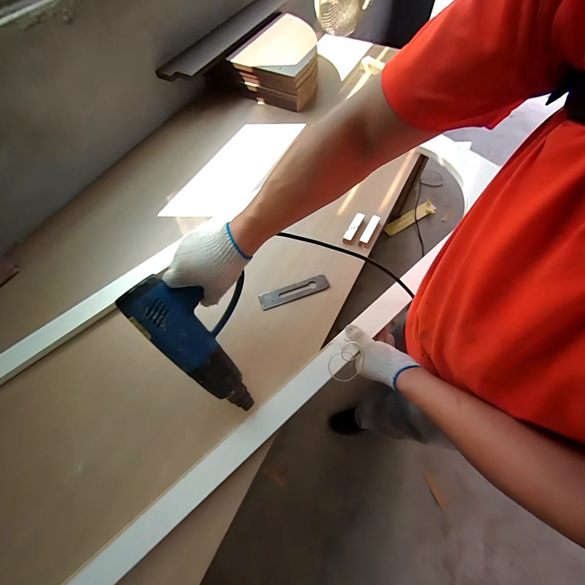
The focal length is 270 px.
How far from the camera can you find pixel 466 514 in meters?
1.04

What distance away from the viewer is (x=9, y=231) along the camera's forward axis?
698 millimetres

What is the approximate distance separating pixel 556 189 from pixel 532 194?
0.069ft

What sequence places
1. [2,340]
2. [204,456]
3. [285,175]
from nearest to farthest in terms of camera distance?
[285,175]
[204,456]
[2,340]

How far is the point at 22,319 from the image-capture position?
2.170ft

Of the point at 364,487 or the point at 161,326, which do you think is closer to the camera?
the point at 161,326

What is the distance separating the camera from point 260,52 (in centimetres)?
95.9

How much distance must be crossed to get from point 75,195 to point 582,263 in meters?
1.06

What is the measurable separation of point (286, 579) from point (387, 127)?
1.34 m

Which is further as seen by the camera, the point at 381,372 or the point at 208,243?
the point at 381,372

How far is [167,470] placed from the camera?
1.504ft

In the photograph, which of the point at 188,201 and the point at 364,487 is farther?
the point at 364,487

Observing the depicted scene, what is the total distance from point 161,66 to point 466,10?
3.071 ft

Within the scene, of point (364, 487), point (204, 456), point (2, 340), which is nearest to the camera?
point (204, 456)

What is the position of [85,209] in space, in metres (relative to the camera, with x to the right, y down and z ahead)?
(-0.557, -0.224, 0.735)

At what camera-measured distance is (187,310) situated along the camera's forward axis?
0.42 metres

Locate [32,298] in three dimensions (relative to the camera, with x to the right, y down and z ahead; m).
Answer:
(-0.641, 0.015, 0.672)

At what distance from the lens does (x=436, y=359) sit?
419 millimetres

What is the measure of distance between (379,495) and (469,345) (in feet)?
3.44

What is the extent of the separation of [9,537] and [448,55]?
0.86 m

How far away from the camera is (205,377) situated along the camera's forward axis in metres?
0.43

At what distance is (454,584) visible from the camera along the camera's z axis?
0.94 metres

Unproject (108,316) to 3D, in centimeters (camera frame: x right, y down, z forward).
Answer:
(-37.4, 4.8, 55.6)
